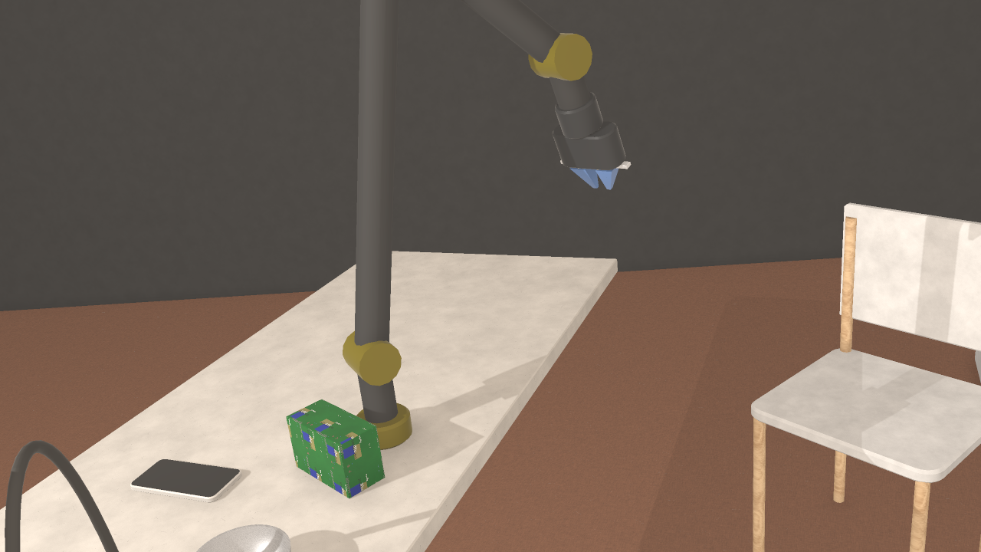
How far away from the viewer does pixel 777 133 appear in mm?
3899

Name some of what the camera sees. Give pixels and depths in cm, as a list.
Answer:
- box (336, 447): 106.8 cm

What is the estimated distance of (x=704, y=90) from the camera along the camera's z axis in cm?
386.1

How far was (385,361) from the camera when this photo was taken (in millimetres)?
1155

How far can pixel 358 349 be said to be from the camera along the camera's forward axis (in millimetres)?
1153

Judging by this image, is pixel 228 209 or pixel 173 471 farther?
pixel 228 209

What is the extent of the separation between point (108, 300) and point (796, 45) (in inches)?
141.80

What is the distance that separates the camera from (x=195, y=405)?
1.38 m

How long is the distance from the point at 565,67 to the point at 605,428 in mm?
1916

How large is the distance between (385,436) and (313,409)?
10.6 cm

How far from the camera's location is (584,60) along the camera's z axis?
1.15 meters

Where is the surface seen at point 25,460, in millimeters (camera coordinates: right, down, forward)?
(-389, 154, 722)

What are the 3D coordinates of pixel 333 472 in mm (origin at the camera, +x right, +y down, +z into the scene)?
(-199, 250, 1096)

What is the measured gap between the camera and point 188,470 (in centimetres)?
117.7

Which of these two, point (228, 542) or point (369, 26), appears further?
point (369, 26)

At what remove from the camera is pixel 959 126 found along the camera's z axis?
381.9cm

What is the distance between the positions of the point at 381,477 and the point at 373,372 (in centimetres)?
13.6

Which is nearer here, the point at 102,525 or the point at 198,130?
the point at 102,525
